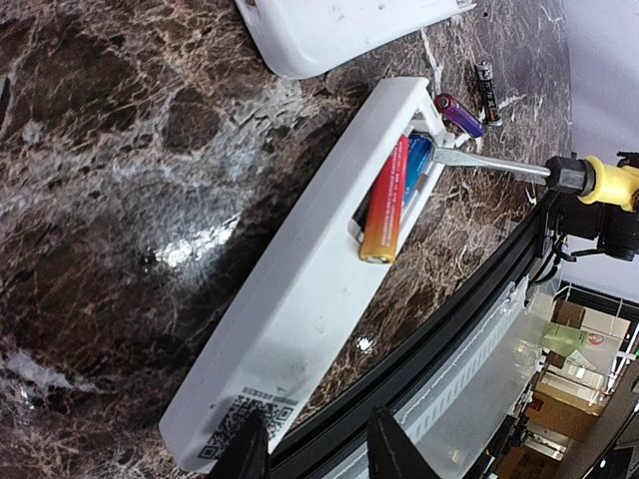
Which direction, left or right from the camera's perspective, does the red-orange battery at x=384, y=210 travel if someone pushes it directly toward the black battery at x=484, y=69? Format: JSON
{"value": "right"}
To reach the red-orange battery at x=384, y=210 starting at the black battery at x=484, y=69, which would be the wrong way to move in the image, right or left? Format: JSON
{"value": "right"}
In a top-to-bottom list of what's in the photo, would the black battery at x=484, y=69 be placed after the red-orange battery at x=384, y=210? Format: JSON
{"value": "no"}
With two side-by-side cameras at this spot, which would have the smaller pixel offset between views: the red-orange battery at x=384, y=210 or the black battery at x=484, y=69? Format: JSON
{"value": "the black battery"}
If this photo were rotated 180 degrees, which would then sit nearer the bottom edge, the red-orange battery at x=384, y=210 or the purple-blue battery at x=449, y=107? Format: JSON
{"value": "the purple-blue battery"}
